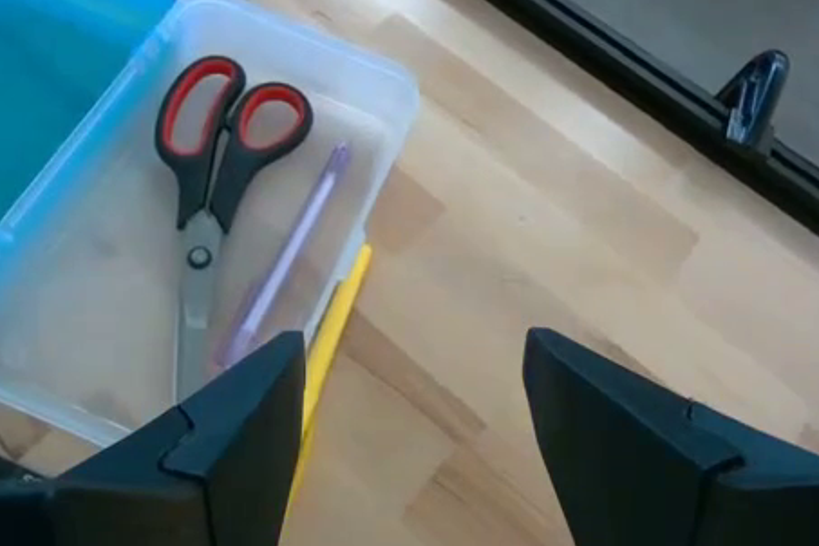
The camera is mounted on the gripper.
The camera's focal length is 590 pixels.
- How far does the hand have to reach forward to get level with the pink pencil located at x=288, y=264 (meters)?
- 0.170 meters
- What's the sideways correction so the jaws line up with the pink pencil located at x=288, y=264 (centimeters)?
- left 5.2 centimeters
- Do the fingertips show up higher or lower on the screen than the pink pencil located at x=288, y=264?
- lower
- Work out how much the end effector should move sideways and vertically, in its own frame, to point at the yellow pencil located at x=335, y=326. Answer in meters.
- left 0.028 meters; down 0.067 meters
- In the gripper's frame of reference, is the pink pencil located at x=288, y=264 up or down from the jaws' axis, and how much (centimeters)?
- down 4.5 centimeters
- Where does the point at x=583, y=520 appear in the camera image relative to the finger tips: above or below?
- below
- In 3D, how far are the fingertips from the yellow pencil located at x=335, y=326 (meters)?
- 0.166 meters
